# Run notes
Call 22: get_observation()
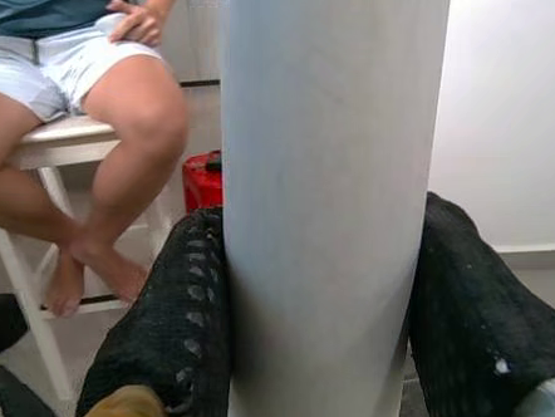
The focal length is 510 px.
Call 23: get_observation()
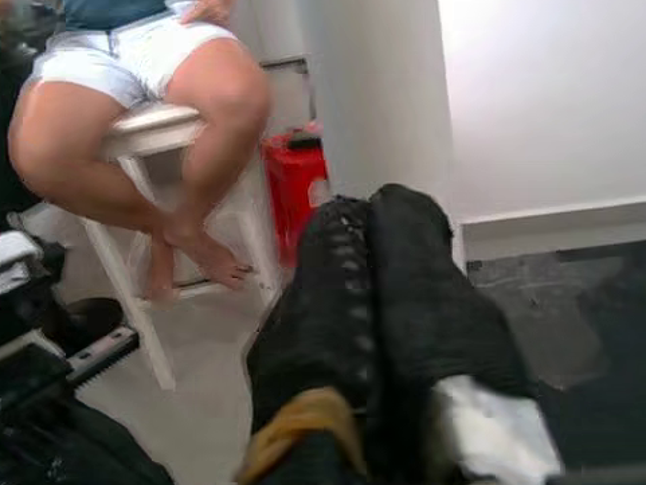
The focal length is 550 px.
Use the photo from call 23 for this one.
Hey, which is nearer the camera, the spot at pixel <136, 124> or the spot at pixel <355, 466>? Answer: The spot at pixel <355, 466>.
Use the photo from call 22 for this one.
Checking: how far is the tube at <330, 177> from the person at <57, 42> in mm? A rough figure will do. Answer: 1039 mm.
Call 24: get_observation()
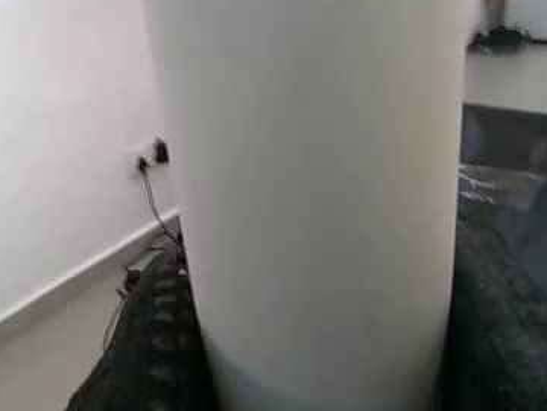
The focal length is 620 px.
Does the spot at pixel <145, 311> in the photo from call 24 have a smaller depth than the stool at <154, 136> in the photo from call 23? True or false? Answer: True.
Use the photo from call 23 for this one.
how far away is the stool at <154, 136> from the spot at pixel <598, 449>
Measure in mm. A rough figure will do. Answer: 925 mm.
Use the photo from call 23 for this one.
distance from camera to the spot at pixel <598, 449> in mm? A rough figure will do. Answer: 274 mm.
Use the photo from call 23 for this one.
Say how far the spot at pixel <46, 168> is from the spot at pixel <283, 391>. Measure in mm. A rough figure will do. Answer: 1003 mm.
